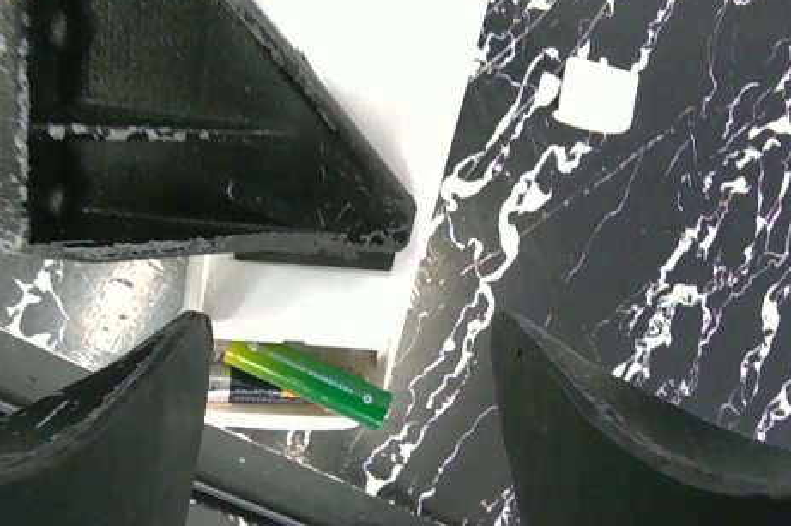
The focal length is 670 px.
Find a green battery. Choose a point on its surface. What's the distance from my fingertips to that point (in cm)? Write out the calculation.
Where the fingertips would meet: at (354, 333), depth ≈ 14.9 cm
Green battery: at (277, 365), depth ≈ 16.4 cm
Ahead = object depth − fingertip depth = 16.4 − 14.9 = 1.5 cm
Right of the fingertips ≈ -1.9 cm
Down from the fingertips ≈ 1.0 cm
Straight-line distance = √(ahead² + right² + down²) = √(1.5² + (-1.9)² + 1.0²) = 2.6 cm
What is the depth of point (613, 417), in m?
0.088
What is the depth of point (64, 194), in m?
0.124
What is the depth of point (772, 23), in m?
0.411
